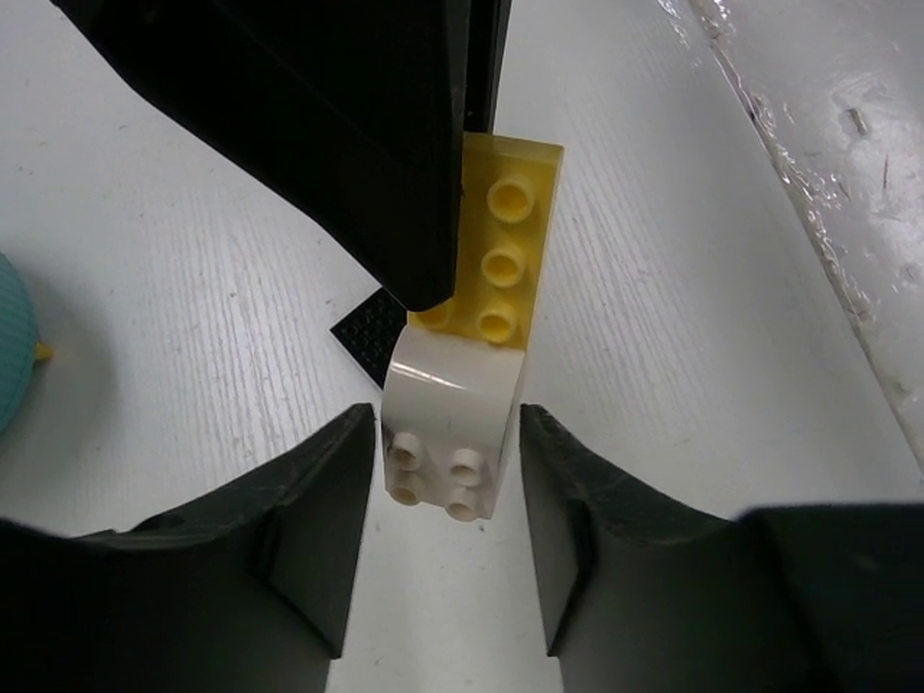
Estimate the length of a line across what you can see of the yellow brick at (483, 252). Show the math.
Real span ≈ 4.7 cm
Opposite edges: (466, 336), (508, 139)
Span in pixels = √((508 - 466)² + (336 - 139)²) = 201 px
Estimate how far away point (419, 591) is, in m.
0.259
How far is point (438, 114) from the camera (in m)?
0.097
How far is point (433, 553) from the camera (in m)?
0.263
